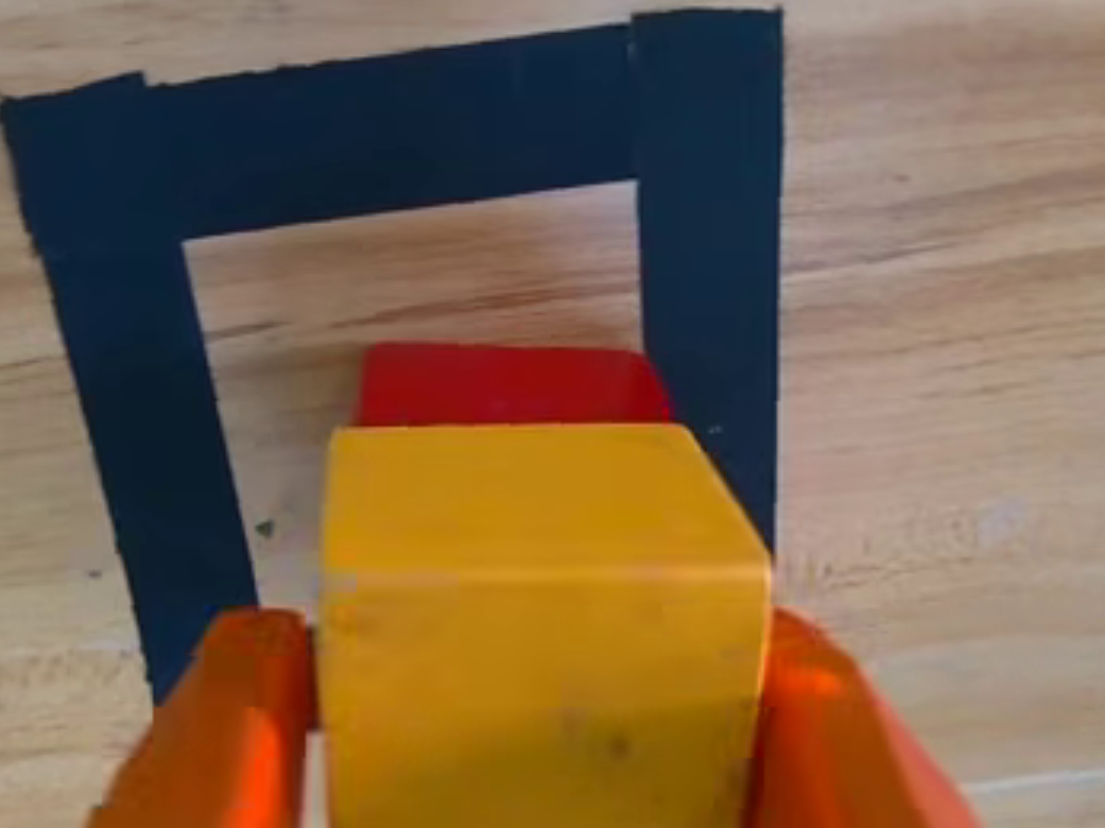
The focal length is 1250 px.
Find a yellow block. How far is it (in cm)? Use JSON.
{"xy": [546, 593], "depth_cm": 11.7}
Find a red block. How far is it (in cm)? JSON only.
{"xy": [412, 380], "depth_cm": 17.2}
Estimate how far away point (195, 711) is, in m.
0.12
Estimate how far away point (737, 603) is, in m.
0.12
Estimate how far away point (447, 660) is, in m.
0.12
